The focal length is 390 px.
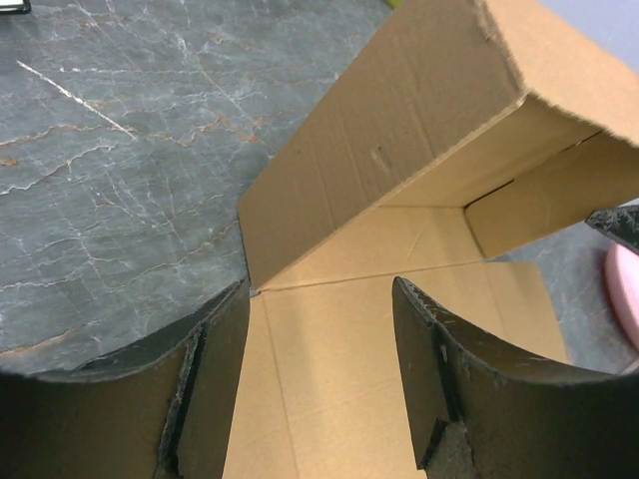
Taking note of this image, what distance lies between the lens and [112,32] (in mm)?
243

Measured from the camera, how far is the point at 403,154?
0.14 m

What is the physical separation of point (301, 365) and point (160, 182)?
139mm

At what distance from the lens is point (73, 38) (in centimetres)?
22.7

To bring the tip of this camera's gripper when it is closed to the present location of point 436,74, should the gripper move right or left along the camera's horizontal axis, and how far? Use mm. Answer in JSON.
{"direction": "right", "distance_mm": 38}

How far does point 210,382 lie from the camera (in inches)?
3.88

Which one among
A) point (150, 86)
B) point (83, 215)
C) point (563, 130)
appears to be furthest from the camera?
point (563, 130)

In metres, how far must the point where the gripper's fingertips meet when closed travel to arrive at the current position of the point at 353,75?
0.09

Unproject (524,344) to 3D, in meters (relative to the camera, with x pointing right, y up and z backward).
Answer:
(0.200, -0.104, -0.390)

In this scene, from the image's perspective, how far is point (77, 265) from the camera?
0.629 feet

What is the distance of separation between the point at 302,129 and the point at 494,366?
0.15m

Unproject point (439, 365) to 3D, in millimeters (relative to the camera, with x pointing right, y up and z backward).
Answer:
(26, -29, -89)

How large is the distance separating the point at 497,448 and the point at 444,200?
1.053ft

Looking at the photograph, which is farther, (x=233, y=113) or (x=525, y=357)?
(x=233, y=113)

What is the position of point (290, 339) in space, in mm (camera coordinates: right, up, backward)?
(-22, -61, -242)

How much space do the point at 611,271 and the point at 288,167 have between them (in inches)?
21.46

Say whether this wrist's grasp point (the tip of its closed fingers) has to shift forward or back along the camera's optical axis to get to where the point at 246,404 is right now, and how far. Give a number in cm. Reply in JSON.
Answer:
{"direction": "forward", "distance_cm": 6.5}

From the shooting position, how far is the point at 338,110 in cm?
16.8

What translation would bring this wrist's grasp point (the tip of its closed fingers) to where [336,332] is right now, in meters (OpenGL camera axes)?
(0.010, -0.043, -0.114)

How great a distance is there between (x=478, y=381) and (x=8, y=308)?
0.20 metres

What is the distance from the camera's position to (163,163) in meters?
0.23

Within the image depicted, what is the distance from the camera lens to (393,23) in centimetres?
14.1

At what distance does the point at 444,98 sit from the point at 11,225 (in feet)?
0.65

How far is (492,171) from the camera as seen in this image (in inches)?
12.53

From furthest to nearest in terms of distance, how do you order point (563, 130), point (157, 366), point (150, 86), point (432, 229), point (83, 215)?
1. point (432, 229)
2. point (563, 130)
3. point (150, 86)
4. point (83, 215)
5. point (157, 366)

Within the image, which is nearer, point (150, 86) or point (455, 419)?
point (455, 419)
